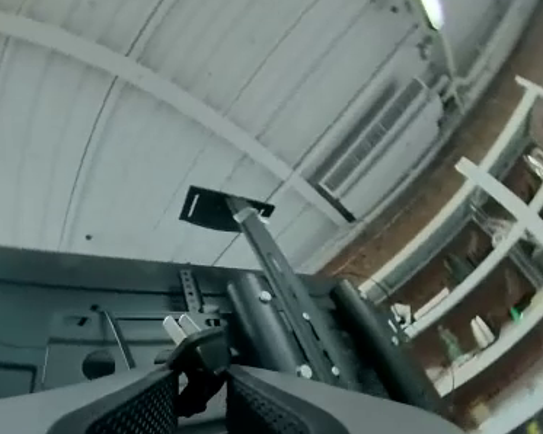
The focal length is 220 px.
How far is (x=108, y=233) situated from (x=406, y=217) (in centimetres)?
280.4

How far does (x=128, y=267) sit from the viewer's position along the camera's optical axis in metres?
0.364

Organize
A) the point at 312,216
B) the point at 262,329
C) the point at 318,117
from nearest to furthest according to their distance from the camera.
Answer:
the point at 262,329
the point at 318,117
the point at 312,216

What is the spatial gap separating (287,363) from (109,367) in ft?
0.723

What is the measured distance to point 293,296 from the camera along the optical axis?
35.9cm

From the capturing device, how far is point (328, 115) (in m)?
1.883

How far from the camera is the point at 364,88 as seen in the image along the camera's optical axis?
6.114 feet

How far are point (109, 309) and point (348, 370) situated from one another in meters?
0.379

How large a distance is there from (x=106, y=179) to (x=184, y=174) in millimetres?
580

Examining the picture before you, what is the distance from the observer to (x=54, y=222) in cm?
119.6

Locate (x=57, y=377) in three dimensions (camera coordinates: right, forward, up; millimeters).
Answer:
(-237, 131, -184)

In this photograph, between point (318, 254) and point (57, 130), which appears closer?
point (57, 130)

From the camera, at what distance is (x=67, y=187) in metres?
1.152

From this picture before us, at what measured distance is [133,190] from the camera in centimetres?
144.3

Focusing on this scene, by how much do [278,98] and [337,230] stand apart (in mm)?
1678

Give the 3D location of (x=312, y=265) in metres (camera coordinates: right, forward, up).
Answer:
(0.480, 2.564, -0.546)

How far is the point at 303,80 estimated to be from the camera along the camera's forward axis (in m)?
1.608

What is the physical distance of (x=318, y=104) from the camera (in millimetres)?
1776

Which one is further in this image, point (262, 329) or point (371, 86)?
point (371, 86)

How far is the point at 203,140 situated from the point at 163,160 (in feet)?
1.046

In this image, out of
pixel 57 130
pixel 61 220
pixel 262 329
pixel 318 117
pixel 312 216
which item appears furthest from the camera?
pixel 312 216

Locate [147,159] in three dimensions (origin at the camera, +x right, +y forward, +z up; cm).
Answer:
(-83.9, 138.9, 43.9)
